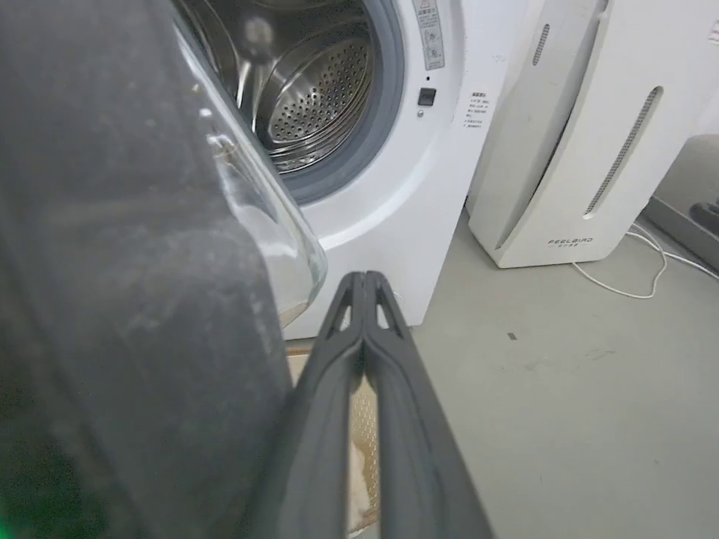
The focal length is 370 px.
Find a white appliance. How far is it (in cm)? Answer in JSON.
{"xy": [626, 58], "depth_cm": 65.2}
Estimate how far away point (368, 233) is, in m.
0.58
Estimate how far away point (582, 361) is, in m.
0.79
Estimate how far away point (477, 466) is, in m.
0.59
